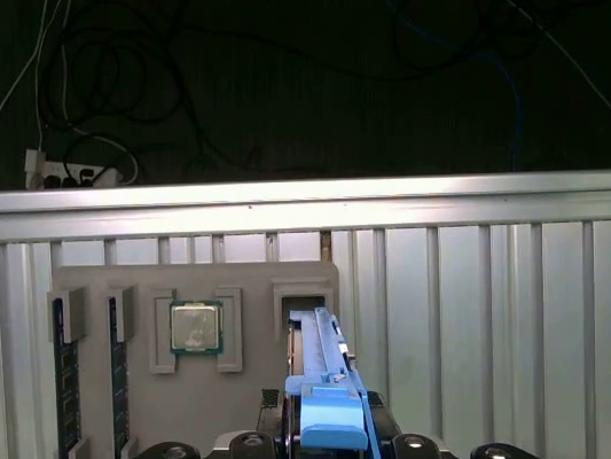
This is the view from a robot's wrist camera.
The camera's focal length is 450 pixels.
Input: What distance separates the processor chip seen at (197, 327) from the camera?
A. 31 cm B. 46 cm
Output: A
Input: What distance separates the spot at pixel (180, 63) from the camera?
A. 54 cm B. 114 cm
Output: B
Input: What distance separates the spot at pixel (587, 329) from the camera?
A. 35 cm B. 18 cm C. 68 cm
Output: A
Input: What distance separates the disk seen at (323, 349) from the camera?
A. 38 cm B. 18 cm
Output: B
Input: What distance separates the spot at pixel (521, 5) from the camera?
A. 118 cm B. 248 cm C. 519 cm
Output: A
